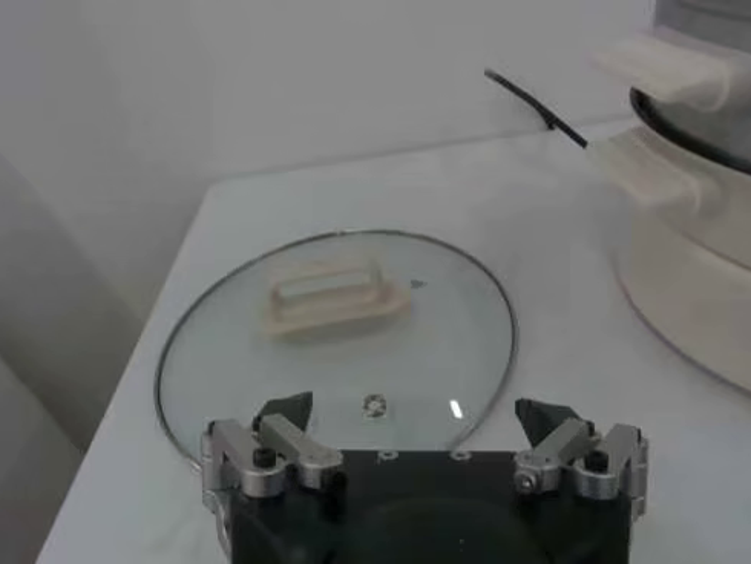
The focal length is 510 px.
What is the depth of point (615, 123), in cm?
65.5
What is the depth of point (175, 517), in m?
0.301
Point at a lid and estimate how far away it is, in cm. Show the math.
Location: (364, 318)
Endpoints: (164, 349), (516, 334)
Apparent size = √((516 − 164)² + (349 − 334)²) = 352 px
Actual size ≈ 28.1 cm
Distance from the camera = focal length × actual size / apparent size = 510 × 28.1 / 352 = 40.7 cm
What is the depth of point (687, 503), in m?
0.267
